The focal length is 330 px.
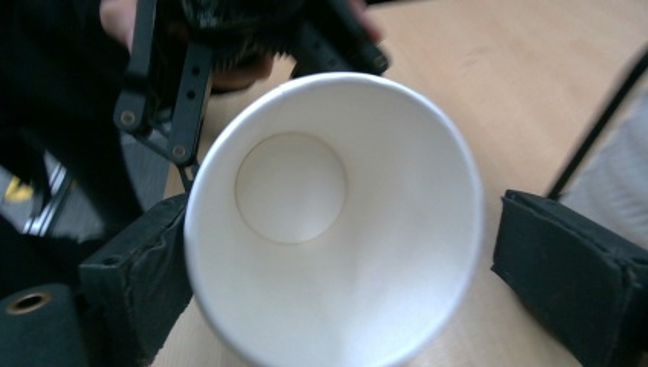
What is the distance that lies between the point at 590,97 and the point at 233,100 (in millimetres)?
327

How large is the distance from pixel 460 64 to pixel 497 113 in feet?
0.274

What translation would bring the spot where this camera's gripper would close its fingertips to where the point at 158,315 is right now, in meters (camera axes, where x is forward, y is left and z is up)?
(-0.048, 0.041, -0.019)

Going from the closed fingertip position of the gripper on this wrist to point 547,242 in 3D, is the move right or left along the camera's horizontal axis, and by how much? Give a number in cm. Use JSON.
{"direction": "right", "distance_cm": 3.7}

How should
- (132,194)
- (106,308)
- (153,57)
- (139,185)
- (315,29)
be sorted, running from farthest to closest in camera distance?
(139,185) > (132,194) > (315,29) > (153,57) > (106,308)

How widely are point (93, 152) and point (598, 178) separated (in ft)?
1.536

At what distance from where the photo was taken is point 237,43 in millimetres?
141

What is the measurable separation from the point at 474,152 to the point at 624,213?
137 millimetres

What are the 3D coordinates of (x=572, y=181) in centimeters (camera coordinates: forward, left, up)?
(16.0, -12.1, 0.1)

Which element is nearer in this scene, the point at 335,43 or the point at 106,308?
the point at 106,308

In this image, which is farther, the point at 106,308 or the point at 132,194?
the point at 132,194

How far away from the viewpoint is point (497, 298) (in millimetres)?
184

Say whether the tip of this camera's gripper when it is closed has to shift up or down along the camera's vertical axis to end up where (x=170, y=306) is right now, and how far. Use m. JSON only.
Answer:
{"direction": "down", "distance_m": 0.019}

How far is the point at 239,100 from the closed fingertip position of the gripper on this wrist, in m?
0.256

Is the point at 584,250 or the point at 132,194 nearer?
the point at 584,250

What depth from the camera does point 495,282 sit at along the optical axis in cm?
19.0

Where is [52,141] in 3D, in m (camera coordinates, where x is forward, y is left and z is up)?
(0.367, 0.301, 0.046)

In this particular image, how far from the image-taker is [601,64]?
31.6 centimetres

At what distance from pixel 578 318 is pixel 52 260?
1.054ft

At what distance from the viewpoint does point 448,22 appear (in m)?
0.404

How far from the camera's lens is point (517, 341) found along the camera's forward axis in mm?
169

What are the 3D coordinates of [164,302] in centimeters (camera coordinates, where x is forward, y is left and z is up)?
(6.6, 3.2, -2.4)

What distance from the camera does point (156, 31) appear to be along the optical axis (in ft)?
0.420

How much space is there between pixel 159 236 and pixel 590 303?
0.270 ft

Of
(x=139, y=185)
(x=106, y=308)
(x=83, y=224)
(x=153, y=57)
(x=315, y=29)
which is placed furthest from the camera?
(x=139, y=185)

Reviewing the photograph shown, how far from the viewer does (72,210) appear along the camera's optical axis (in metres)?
1.028

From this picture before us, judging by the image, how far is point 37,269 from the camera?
23.6cm
